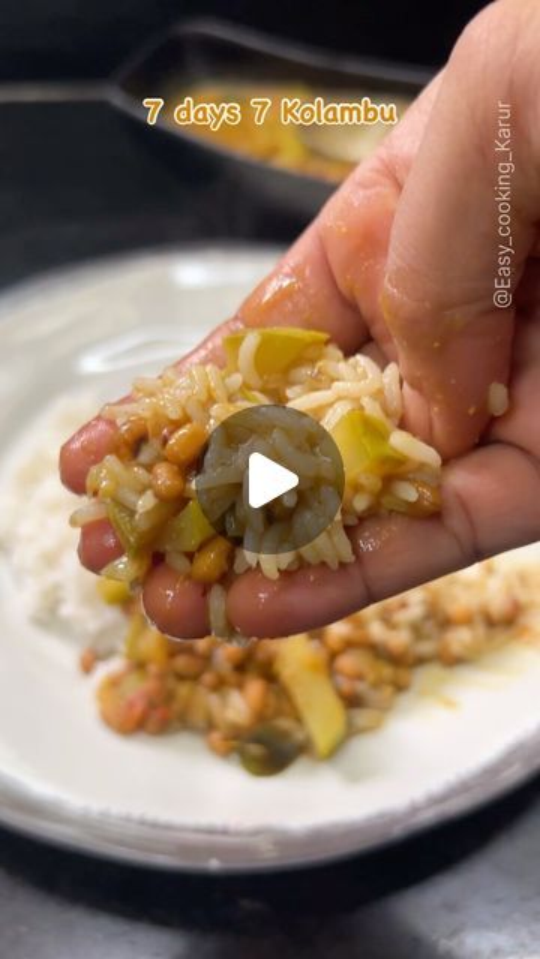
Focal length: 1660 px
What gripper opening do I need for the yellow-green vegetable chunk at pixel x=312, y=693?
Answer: 0.014 m.
